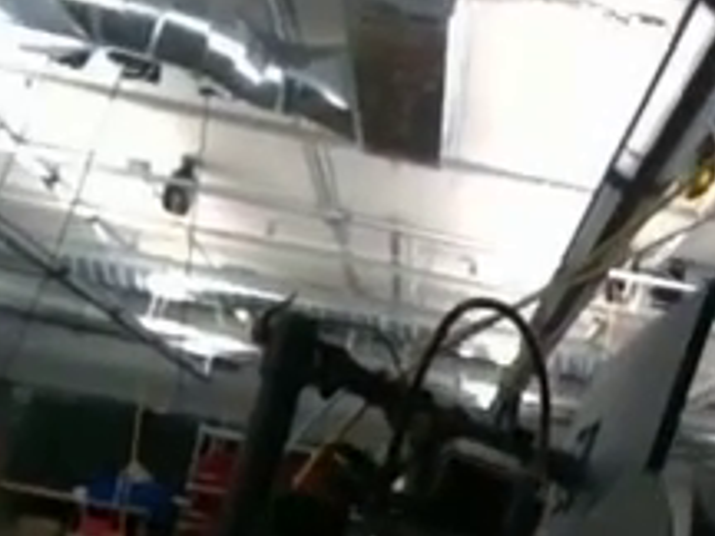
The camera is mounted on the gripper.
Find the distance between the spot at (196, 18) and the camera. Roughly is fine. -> That's 3.55 m.
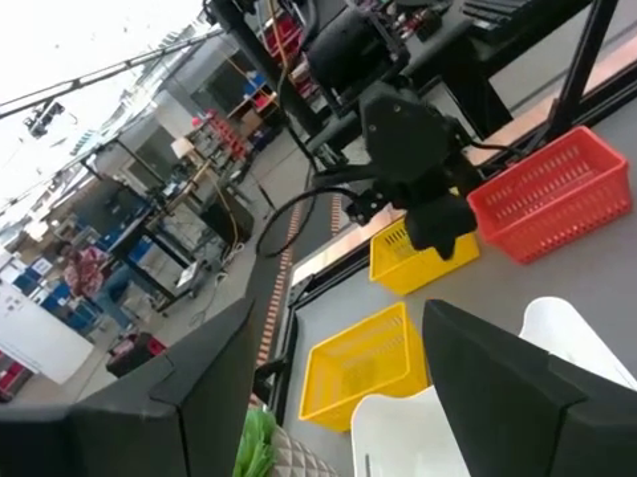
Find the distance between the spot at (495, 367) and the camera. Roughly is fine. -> That's 0.07 m.
